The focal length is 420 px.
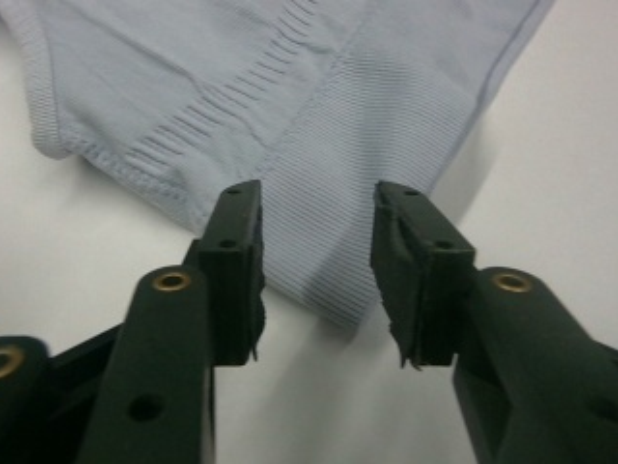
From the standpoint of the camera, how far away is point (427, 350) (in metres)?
0.079

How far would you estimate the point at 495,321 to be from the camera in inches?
2.58

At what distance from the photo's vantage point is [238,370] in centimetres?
12.3

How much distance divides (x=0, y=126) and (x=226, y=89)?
0.127 m

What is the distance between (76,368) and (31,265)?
0.354 feet

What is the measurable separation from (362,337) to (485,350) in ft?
0.201

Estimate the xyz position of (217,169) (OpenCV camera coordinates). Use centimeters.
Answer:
(-2.9, -2.0, 12.9)

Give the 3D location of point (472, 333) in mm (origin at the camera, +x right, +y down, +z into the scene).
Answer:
(28, 17, 73)

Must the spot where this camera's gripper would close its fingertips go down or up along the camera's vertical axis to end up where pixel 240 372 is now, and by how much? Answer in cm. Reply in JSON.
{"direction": "down", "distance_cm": 3.5}

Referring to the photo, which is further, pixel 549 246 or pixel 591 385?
pixel 549 246

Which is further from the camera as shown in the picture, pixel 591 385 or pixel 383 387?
pixel 383 387

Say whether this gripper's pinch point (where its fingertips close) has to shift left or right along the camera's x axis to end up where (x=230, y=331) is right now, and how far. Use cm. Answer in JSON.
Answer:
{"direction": "left", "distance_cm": 2.0}

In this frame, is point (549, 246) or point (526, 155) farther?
point (526, 155)

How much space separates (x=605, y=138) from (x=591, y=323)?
0.078 meters

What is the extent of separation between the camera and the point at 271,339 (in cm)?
12.7

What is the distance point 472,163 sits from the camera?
16.0 cm

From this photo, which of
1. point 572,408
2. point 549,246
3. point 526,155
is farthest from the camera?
point 526,155

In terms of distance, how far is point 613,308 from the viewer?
12.6cm

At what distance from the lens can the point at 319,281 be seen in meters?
0.112

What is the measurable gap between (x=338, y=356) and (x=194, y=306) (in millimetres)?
67

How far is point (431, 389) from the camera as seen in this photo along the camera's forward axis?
117 millimetres

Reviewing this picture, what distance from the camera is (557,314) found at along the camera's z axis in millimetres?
67

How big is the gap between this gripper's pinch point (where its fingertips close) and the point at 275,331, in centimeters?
3.3

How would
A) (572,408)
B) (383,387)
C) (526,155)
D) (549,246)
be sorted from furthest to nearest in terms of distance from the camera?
(526,155)
(549,246)
(383,387)
(572,408)

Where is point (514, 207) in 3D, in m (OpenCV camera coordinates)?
(0.071, -0.008, 0.148)

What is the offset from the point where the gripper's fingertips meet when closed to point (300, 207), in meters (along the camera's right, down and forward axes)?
(-0.007, -0.013, 0.007)
